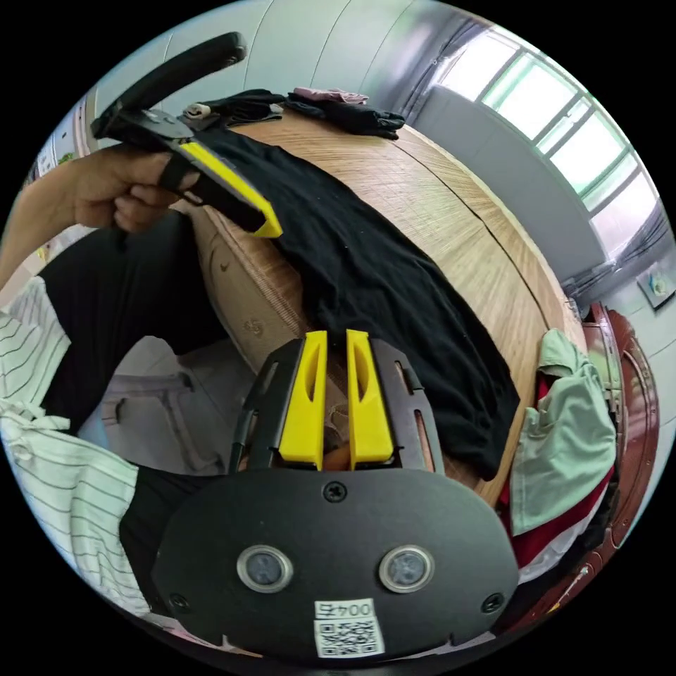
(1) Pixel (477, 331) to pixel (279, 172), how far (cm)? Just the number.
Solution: 52.1
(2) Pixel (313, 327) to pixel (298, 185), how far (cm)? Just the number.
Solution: 31.5
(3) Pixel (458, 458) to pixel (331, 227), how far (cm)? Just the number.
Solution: 42.4
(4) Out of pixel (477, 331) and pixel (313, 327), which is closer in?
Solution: pixel (313, 327)
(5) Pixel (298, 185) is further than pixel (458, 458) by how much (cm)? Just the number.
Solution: 6.7
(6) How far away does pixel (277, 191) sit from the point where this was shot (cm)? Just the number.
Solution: 28.8
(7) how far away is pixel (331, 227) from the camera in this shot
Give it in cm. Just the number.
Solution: 28.6
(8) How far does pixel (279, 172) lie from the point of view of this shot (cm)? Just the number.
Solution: 31.6
